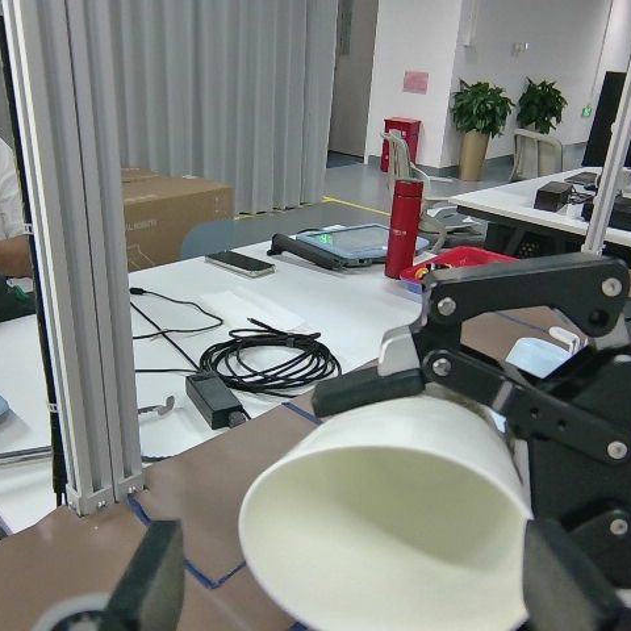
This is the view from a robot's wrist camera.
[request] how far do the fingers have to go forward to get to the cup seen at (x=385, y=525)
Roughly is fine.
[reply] approx. 6 centimeters
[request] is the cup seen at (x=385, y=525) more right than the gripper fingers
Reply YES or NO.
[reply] YES
